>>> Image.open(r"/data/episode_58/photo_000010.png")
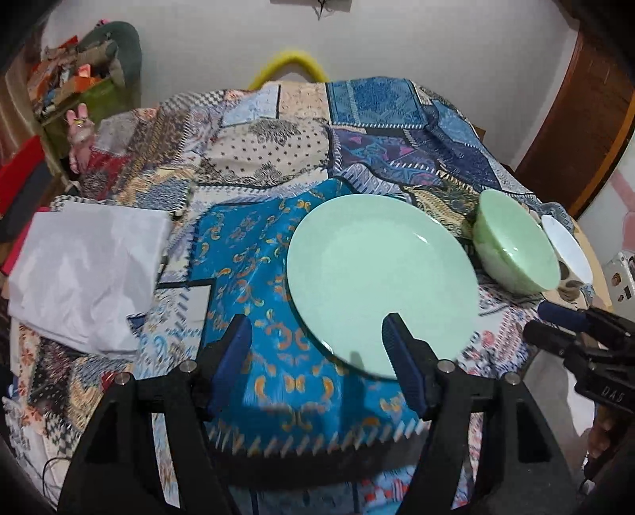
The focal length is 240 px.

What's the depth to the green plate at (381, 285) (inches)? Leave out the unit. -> 8.0
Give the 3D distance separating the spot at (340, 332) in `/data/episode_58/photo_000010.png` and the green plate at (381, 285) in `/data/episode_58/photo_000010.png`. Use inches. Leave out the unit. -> 2.4
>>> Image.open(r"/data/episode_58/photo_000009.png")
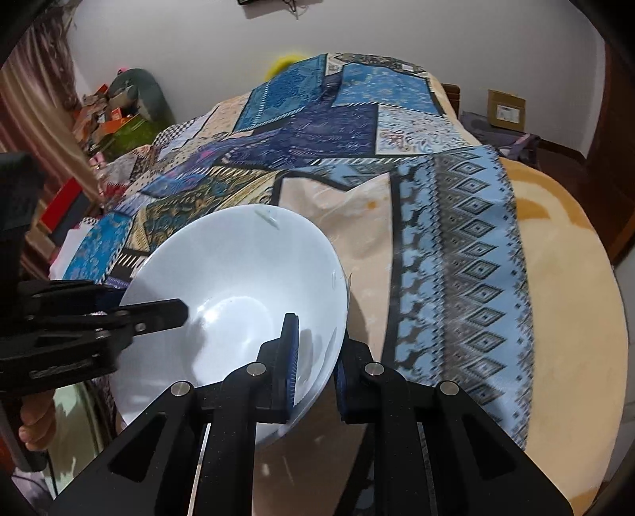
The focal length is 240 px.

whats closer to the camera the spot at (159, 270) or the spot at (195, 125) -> spot at (159, 270)
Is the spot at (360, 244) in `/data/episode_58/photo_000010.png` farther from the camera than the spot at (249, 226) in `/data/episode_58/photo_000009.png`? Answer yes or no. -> yes
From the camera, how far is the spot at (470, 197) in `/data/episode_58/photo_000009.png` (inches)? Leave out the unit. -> 5.1
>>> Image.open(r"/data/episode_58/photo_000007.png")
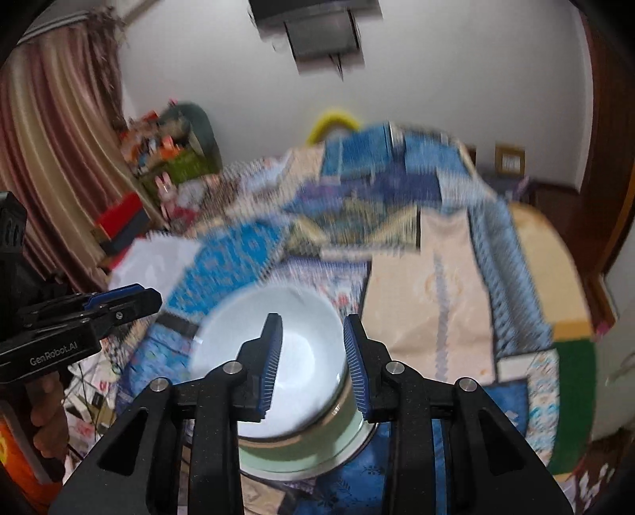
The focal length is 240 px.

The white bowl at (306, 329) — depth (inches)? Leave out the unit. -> 9.1
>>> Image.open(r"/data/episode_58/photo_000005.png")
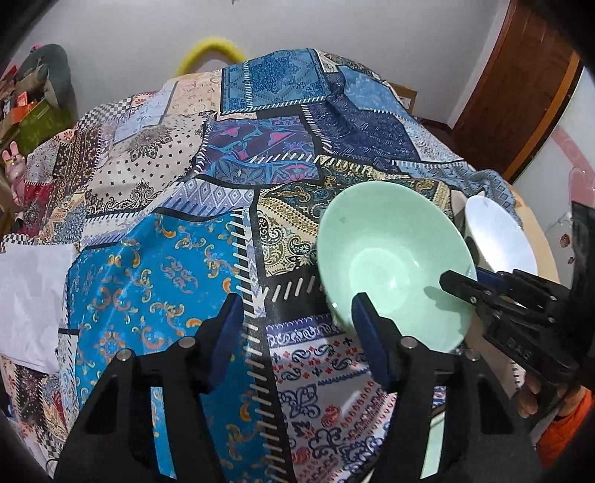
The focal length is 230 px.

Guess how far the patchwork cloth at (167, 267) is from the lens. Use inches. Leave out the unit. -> 7.0
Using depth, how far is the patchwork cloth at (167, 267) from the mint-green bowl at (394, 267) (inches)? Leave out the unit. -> 8.0
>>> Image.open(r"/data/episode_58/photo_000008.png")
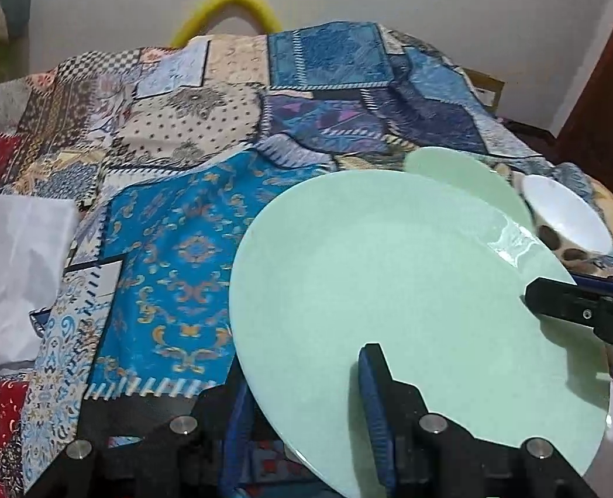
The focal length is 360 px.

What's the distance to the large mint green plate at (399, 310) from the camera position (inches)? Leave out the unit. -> 5.8
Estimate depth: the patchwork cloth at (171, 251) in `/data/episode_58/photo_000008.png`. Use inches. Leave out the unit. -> 11.1
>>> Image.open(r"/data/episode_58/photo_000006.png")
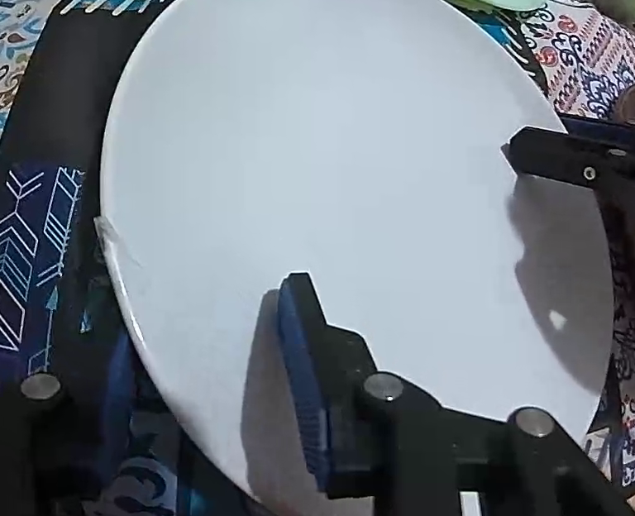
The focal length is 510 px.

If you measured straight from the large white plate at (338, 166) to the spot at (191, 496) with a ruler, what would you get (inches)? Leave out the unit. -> 4.0
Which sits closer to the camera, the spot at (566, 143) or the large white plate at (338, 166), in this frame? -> large white plate at (338, 166)
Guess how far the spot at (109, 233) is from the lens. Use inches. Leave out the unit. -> 3.9
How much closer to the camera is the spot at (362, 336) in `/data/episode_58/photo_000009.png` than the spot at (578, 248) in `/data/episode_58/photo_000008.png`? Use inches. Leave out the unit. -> 6.8
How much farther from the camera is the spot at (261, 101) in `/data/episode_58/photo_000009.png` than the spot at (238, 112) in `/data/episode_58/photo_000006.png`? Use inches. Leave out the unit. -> 16.3
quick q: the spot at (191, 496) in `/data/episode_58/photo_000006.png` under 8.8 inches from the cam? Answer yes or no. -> yes
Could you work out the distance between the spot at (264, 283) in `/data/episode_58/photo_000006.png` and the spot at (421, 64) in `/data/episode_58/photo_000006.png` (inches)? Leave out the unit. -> 4.2
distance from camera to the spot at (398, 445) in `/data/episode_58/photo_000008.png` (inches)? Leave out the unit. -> 2.8
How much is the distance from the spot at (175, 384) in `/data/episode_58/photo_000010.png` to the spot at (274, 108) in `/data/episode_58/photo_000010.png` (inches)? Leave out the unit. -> 23.4
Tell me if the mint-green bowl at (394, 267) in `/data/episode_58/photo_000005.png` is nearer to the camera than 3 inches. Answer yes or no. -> no
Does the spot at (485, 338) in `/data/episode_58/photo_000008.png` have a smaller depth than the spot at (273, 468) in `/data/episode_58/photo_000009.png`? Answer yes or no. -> no
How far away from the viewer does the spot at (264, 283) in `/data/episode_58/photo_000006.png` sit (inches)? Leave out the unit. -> 5.0
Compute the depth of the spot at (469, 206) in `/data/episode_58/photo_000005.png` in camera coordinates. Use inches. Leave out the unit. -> 8.3
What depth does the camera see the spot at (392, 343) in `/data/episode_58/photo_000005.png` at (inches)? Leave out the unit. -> 2.9
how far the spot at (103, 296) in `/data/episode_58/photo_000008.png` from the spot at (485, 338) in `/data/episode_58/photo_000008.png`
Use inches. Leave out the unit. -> 11.8
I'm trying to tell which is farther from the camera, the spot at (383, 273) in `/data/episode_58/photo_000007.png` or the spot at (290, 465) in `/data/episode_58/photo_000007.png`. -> spot at (383, 273) in `/data/episode_58/photo_000007.png`
